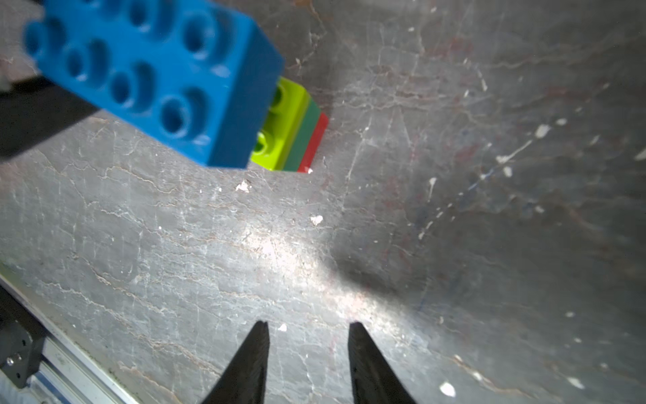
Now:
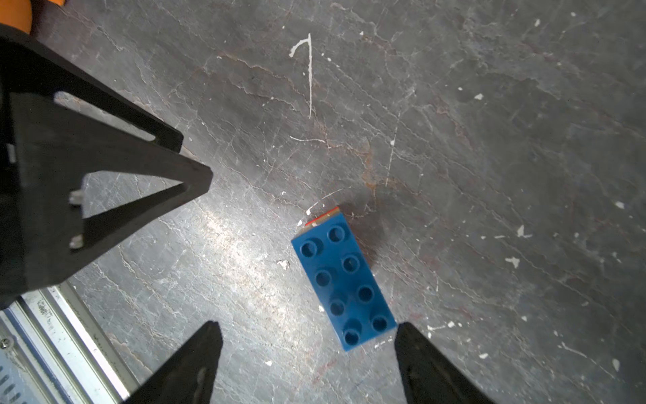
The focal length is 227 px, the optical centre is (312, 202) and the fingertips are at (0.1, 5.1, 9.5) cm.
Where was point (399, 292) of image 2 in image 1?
[420, 130]
